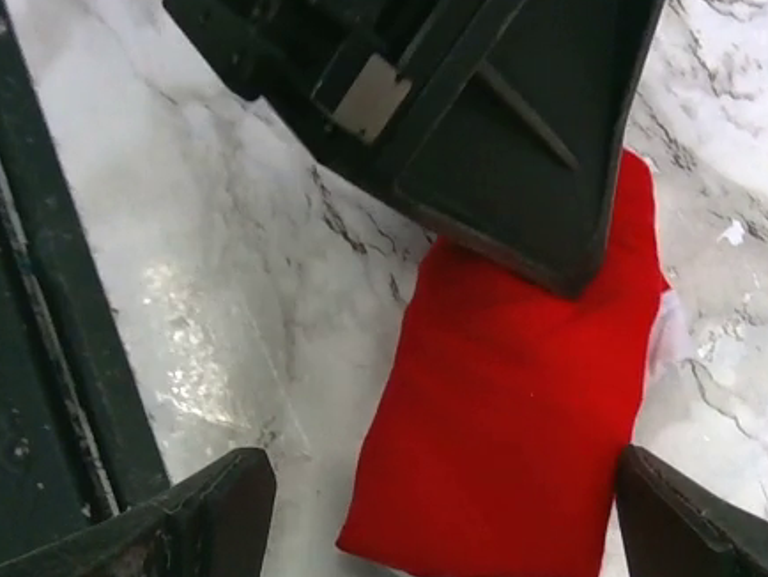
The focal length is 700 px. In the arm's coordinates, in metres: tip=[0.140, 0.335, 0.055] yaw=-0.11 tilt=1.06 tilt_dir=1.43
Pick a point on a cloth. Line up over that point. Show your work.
Cloth: at (498, 436)
Where the gripper would land: (443, 466)
Offset right in the picture ≈ 0.011 m
Offset up in the picture ≈ 0.006 m
Picture right, in the arm's axes = (cos(yaw), sin(yaw)) = (cos(-0.11), sin(-0.11)) = (0.994, -0.110)
Picture up, in the arm's axes = (-sin(yaw), cos(yaw)) = (0.110, 0.994)
Move = offset right · picture right + offset up · picture up = 0.011 · (0.994, -0.110) + 0.006 · (0.110, 0.994) = (0.012, 0.005) m
Target = tip + move = (0.140, 0.335) + (0.012, 0.005) = (0.152, 0.340) m
Length of the move = √(0.012² + 0.005²) = 0.013 m
Lined up before the move (within 0.02 m)? 0.013 < 0.02, so yes
